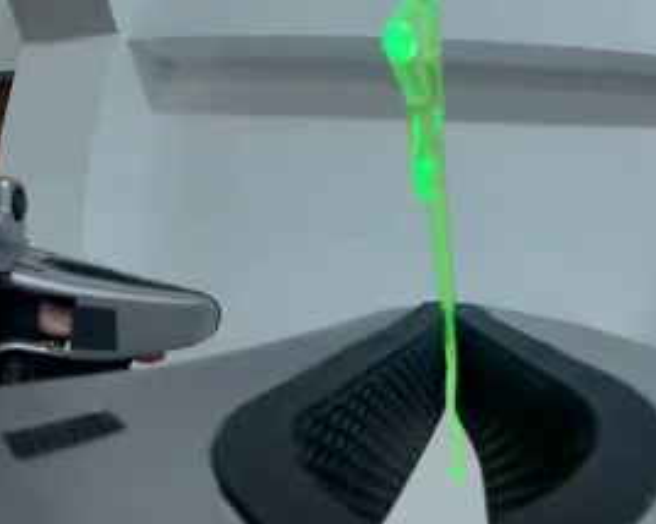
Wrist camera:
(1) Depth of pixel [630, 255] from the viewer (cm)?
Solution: I'd estimate 79.3 cm.
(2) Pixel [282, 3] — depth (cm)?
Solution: About 76.4 cm.
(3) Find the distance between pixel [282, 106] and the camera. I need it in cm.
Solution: Roughly 95.3 cm.
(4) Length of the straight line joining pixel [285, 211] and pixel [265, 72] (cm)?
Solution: ~38.9 cm
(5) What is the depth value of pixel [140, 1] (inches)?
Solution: Depth: 33.6 in.
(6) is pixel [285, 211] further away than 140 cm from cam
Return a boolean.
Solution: False
